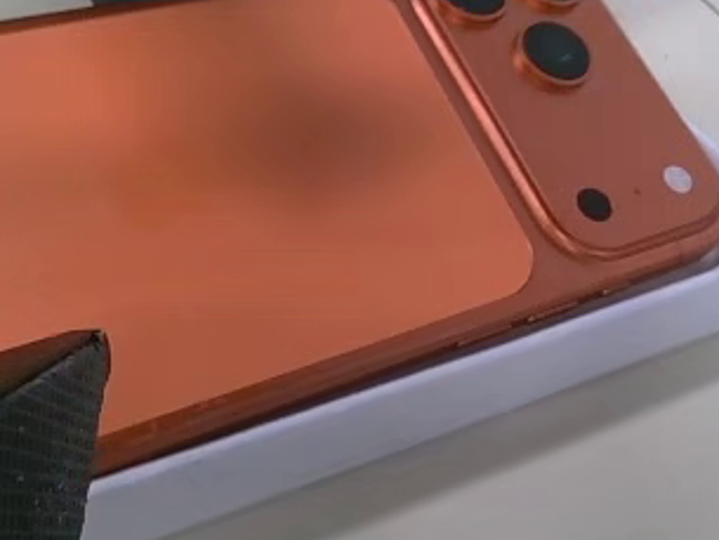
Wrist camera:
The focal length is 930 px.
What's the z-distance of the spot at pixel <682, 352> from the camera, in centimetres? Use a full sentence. The spot at pixel <682, 352> sits 19.1 centimetres from the camera.
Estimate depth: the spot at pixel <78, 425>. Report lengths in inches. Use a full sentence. The estimated depth of the spot at pixel <78, 425> from the camera is 3.6 inches.
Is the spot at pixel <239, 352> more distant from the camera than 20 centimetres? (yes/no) no
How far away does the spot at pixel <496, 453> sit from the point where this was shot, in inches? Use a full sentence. The z-distance from the camera to the spot at pixel <496, 453> is 6.5 inches.
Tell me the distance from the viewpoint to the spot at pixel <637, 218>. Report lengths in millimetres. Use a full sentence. The spot at pixel <637, 218> appears at a camera distance of 173 millimetres.
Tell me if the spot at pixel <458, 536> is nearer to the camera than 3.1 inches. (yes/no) no
